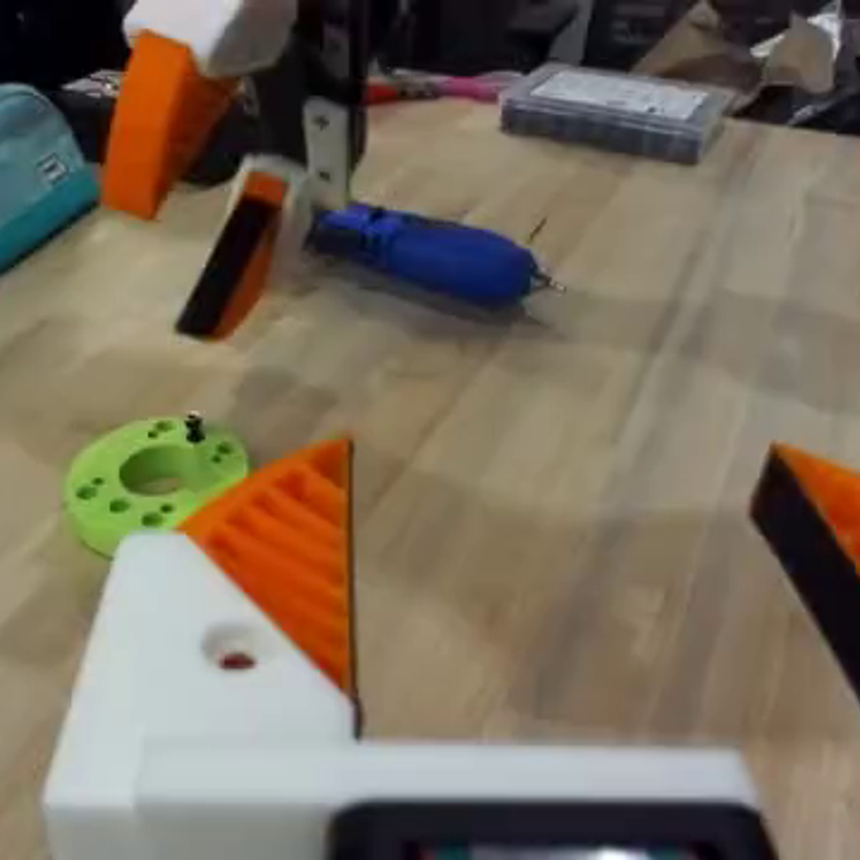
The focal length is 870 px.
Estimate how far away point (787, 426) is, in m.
0.476
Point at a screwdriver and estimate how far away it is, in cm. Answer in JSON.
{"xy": [467, 263], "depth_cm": 55.5}
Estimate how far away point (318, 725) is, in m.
0.132
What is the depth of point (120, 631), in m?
0.148
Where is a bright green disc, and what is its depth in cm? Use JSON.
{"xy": [144, 476], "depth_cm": 43.2}
